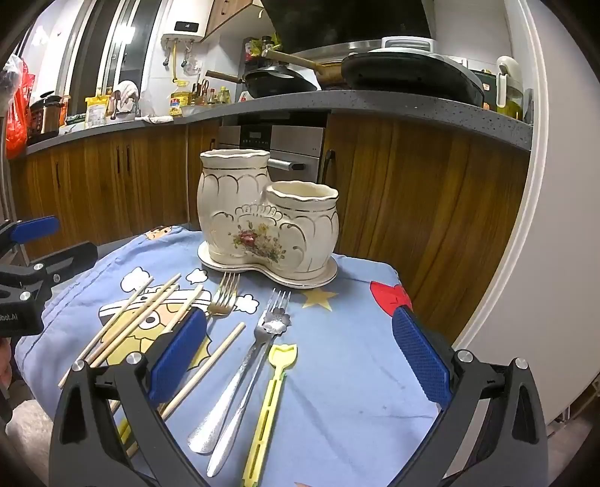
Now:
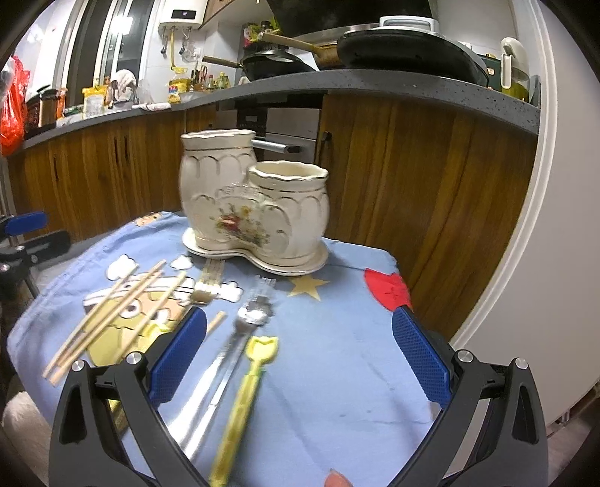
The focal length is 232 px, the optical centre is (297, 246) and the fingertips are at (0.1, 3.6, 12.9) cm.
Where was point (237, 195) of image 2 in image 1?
[255, 213]
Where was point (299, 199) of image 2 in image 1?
[313, 218]
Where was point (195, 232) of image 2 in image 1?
[210, 246]
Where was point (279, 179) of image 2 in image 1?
[296, 199]
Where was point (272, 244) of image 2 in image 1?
[288, 259]
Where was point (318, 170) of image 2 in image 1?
[330, 190]
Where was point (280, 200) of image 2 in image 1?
[296, 218]
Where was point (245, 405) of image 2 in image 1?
[271, 407]
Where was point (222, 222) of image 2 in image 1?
[240, 238]
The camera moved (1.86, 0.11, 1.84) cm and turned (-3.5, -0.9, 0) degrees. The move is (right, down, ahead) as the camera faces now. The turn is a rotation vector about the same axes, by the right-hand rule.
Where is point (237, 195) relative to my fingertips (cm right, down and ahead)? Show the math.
Match in image 1: (255, 213)
Lens distortion: too large to triangulate
Depth: about 22.1 cm
Right of the camera: about -5.9 cm
Down from the camera: about -5.0 cm
Offset = (right, down, depth) - fingertips = (-5.9, -5.0, 22.1) - (0.1, 3.6, 12.9) = (-6.0, -8.6, 9.2) cm
Between the fingers? no
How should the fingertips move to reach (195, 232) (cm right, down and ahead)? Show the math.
Match in image 1: (210, 246)
Lens distortion: too large to triangulate
Depth: about 25.4 cm
Right of the camera: about -12.0 cm
Down from the camera: about -1.6 cm
Offset = (right, down, depth) - fingertips = (-12.0, -1.6, 25.4) - (0.1, 3.6, 12.9) = (-12.1, -5.2, 12.5) cm
Between the fingers? no
